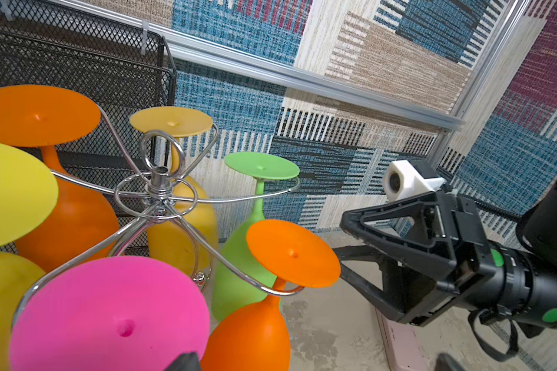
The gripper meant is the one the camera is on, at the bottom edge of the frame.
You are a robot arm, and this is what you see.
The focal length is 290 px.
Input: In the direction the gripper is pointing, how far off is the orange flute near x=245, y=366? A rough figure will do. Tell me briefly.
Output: Estimated 8 cm.
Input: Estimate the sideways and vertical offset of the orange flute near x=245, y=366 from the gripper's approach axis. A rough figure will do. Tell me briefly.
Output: Shift 5 cm left and 12 cm down.
